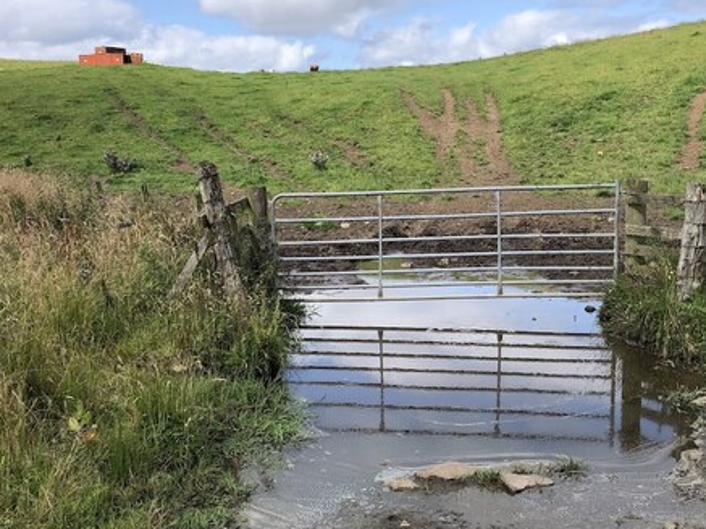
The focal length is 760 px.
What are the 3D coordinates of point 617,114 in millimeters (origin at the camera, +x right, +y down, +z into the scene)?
(9696, -5499, 27432)

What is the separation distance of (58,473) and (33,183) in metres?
9.60

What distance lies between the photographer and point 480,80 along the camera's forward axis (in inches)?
1421

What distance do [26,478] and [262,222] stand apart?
22.4ft

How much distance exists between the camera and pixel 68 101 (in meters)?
33.2

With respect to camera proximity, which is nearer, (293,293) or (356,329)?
(356,329)

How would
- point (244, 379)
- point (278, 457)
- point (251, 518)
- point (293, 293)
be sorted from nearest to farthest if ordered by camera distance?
point (251, 518) → point (278, 457) → point (244, 379) → point (293, 293)

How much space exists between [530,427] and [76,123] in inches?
1068

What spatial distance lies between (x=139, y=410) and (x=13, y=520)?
67.1 inches

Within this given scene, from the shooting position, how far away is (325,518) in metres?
5.46

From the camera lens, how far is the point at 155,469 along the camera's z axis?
5.82 meters

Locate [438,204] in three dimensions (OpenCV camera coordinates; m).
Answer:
(2.31, -1.61, 20.37)

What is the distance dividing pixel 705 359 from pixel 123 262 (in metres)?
6.76

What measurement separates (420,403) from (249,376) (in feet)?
6.01

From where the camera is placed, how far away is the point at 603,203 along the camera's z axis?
1911 cm

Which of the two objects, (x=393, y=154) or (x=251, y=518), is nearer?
(x=251, y=518)

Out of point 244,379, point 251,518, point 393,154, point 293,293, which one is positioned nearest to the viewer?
point 251,518

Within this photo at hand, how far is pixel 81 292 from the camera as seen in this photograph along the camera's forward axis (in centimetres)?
789

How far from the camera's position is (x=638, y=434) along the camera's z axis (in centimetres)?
688

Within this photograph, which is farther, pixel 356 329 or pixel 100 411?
pixel 356 329

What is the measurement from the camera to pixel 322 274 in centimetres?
1227

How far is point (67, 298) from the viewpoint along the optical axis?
763cm

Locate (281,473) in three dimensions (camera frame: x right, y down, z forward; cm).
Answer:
(-58, 170, 623)
